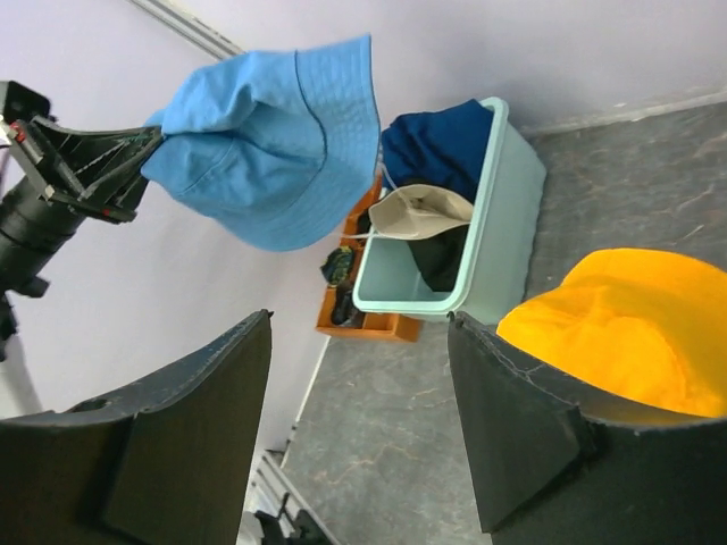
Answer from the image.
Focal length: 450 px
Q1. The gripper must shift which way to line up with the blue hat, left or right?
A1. left

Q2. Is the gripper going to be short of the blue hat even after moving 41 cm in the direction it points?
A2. nope

